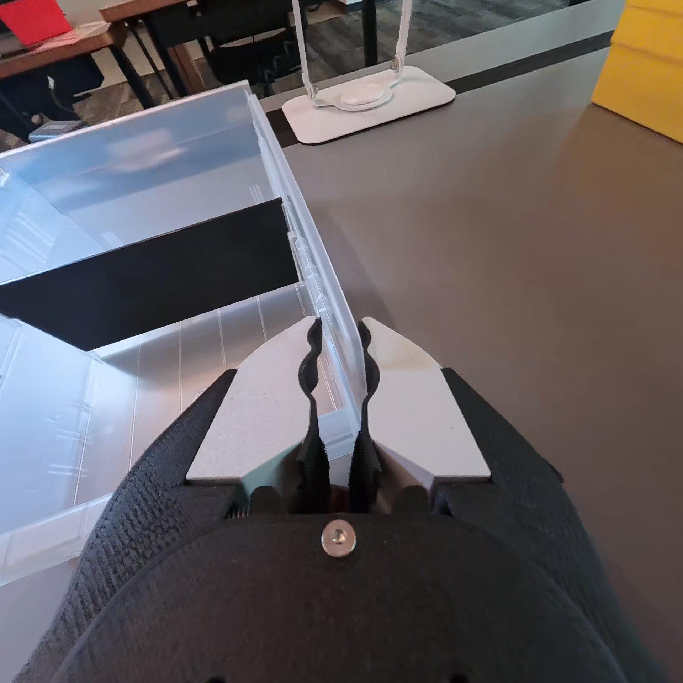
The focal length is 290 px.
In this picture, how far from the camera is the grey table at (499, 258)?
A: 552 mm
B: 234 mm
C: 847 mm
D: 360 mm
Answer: B
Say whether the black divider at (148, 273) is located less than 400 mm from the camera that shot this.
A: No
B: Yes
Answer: B
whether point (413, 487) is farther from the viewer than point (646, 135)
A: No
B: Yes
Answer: A
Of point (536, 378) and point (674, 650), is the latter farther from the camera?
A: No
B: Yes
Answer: A
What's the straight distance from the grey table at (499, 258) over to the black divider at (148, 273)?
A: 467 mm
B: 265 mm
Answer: B
